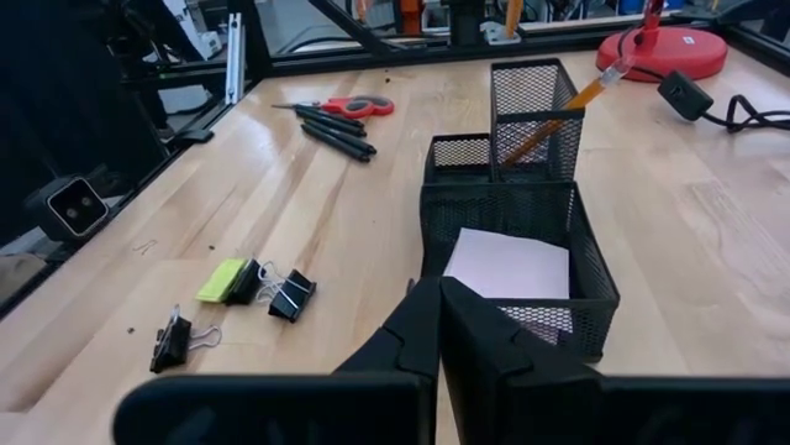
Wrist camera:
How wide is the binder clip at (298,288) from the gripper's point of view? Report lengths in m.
Approx. 0.022 m.
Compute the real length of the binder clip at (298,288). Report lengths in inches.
Approx. 1.3 in.
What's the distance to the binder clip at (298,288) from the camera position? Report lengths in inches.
Approx. 11.2 in.
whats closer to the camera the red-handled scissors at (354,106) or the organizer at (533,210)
The organizer.
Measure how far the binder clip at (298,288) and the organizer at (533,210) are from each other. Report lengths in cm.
Approx. 17.5 cm.
